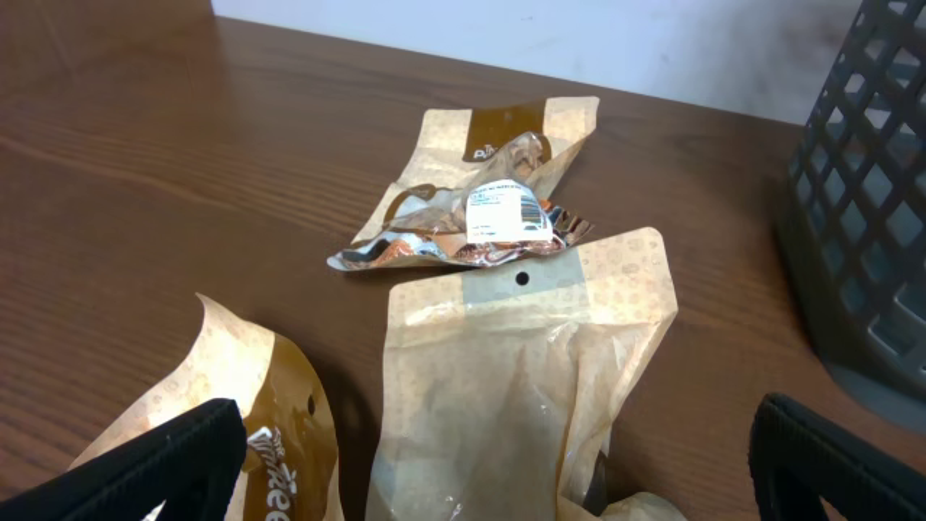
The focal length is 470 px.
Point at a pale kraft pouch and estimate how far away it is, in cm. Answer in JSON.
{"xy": [515, 359], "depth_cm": 20.8}
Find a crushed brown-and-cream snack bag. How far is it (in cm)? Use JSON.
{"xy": [246, 366], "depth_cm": 20.6}
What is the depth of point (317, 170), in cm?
38.2
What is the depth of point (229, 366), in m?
0.210
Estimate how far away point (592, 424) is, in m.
0.181
